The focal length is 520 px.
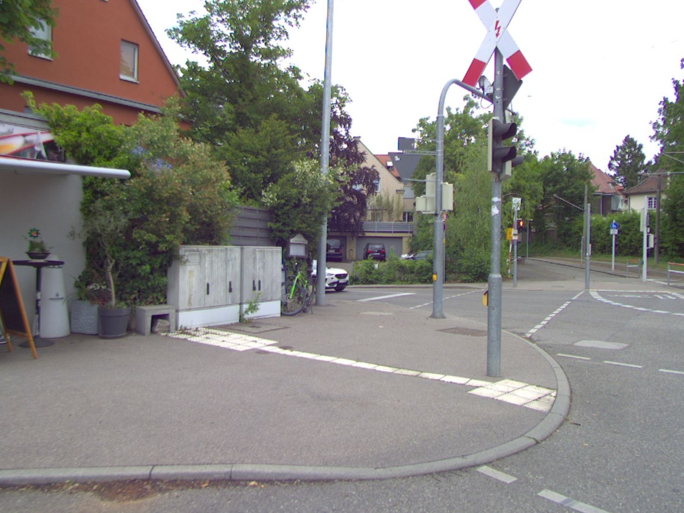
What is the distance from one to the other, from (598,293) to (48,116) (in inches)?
702

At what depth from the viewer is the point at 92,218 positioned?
7.59 metres

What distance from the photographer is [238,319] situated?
9.51 metres

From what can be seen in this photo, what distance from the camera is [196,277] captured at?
864 centimetres

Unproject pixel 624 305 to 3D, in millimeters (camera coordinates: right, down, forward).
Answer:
(7901, 1307, 15078)

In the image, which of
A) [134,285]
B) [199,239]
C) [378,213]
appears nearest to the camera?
[134,285]

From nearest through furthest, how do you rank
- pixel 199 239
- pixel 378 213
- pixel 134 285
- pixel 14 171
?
pixel 14 171, pixel 134 285, pixel 199 239, pixel 378 213

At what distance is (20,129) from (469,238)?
22.7 m

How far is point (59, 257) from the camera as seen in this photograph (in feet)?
25.5

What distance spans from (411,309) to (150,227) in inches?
316

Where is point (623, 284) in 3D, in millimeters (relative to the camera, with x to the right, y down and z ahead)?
(11827, 1142, 22638)

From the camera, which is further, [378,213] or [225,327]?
[378,213]

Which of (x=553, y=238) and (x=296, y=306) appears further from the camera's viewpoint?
(x=553, y=238)

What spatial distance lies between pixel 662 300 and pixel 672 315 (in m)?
3.82

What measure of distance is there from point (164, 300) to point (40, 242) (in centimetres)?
219

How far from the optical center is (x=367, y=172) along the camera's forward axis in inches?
1754

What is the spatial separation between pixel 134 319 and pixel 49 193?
234 cm

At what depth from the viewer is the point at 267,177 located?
41.3 feet

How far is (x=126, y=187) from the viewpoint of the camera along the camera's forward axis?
8068 mm

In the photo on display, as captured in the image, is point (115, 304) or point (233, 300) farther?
point (233, 300)

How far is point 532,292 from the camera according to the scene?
1992 cm

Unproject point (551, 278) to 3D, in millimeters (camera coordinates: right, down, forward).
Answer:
(10735, 1075, 27430)

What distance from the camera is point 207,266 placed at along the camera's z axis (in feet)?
29.1
